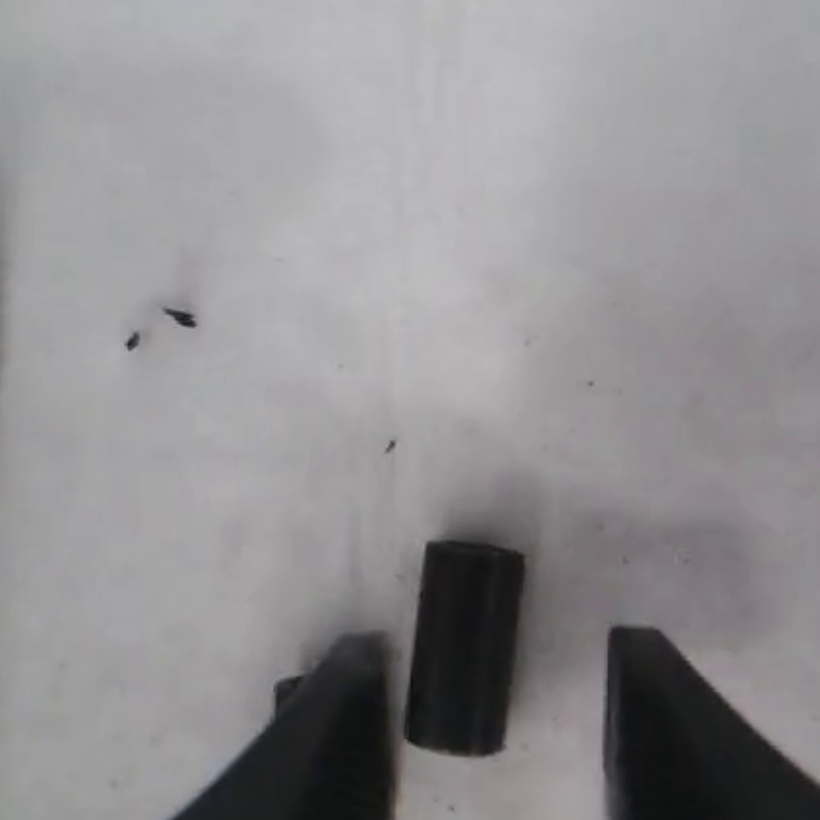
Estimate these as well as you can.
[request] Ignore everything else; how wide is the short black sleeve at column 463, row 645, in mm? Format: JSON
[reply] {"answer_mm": 18}
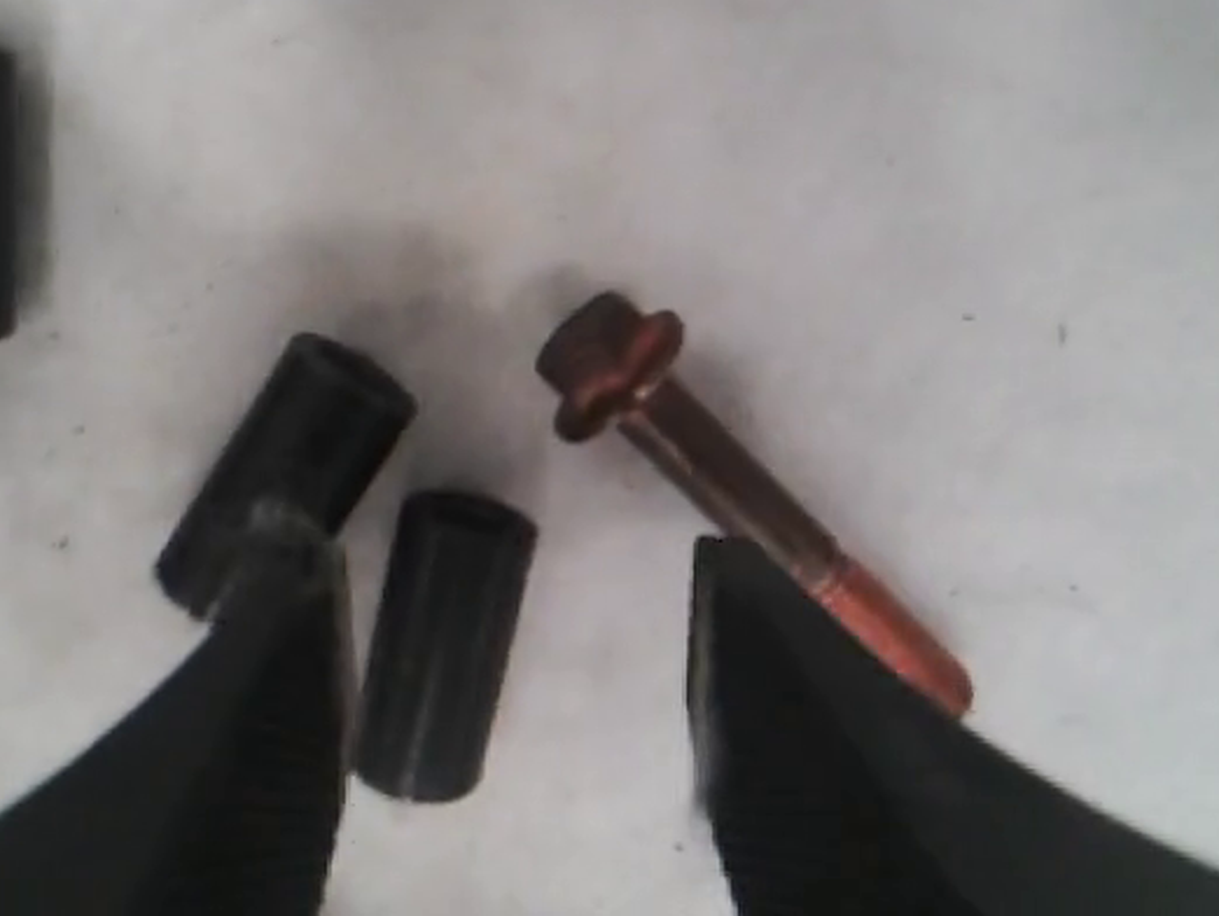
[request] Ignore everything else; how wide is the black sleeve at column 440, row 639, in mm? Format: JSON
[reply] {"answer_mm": 17}
